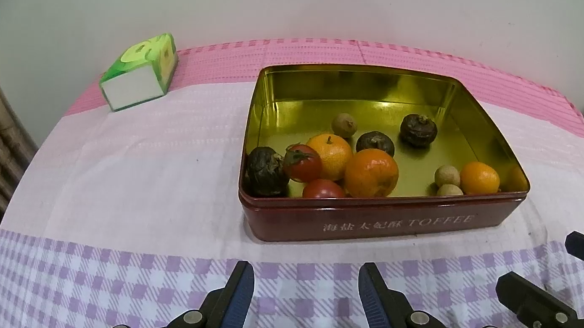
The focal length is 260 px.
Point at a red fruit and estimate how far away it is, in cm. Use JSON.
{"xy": [321, 187], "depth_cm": 18.2}
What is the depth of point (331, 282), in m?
0.171
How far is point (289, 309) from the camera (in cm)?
16.0
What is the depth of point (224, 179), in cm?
22.2
